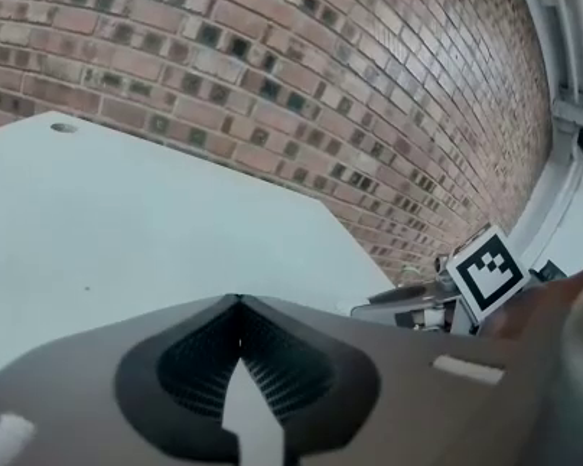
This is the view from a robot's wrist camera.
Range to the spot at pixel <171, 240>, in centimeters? The camera is 23.5 centimeters from the spot at pixel <171, 240>.
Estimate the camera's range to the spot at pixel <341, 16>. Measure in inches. Its depth is about 15.7 inches.
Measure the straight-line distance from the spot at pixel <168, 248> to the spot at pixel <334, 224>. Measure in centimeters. Somewhere around 44.7 centimeters.
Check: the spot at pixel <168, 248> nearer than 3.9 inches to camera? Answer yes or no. No
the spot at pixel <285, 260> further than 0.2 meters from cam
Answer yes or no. Yes
